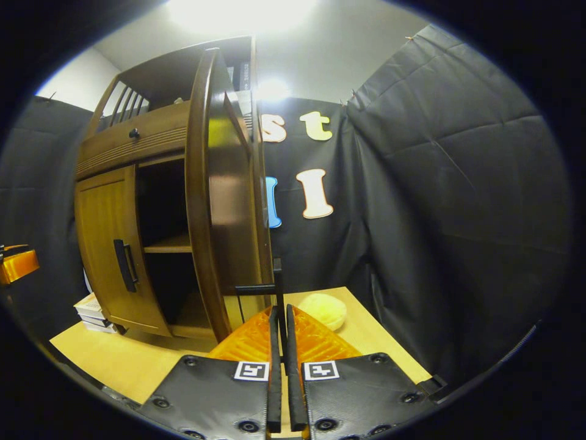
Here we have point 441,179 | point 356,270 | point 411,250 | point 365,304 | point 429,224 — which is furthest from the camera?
point 356,270

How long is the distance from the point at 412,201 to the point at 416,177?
11.4 centimetres

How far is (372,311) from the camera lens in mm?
913

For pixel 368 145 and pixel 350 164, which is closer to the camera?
pixel 368 145

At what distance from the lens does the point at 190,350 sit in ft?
1.365

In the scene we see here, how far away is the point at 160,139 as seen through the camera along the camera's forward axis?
32.4 centimetres

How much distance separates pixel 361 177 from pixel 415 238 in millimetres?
552

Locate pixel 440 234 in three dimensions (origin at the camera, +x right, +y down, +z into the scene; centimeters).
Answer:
(51.8, 5.5, 54.4)

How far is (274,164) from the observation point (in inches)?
44.37

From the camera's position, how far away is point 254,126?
355 millimetres

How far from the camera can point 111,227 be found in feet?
1.051

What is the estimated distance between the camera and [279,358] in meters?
0.068

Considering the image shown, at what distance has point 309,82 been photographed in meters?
1.215

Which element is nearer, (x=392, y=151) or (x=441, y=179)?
(x=441, y=179)

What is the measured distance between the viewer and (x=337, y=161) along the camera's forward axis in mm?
1194

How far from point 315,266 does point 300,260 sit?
107 mm

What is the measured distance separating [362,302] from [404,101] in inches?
47.33

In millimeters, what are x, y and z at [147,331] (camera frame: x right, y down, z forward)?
(-400, 354, 346)

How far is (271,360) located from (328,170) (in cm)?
121.6

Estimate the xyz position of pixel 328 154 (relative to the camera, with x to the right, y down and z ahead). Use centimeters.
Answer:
(23.5, -48.0, 118.8)

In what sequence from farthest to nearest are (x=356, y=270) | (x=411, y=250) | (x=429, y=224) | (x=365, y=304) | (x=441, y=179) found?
(x=356, y=270)
(x=365, y=304)
(x=411, y=250)
(x=429, y=224)
(x=441, y=179)

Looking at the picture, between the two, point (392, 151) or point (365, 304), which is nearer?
point (392, 151)

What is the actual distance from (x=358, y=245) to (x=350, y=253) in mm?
84
